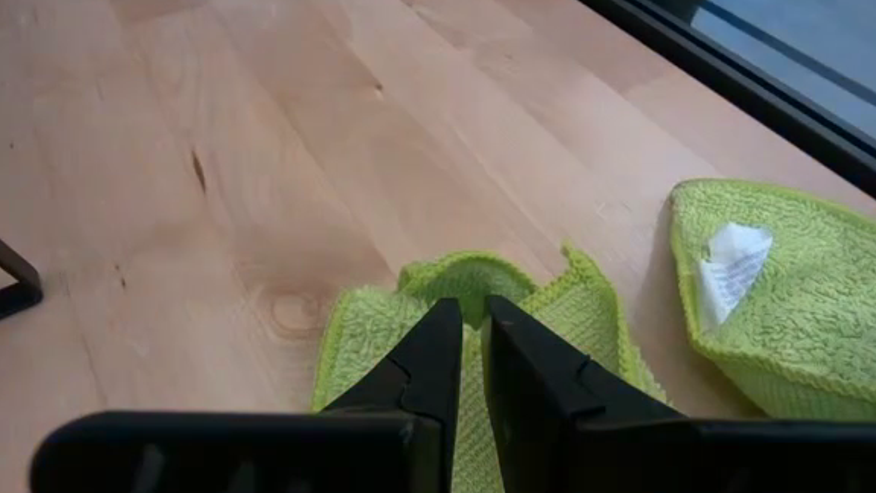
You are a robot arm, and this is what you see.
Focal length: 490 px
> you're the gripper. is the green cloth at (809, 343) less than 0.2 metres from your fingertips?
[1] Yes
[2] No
[1] Yes
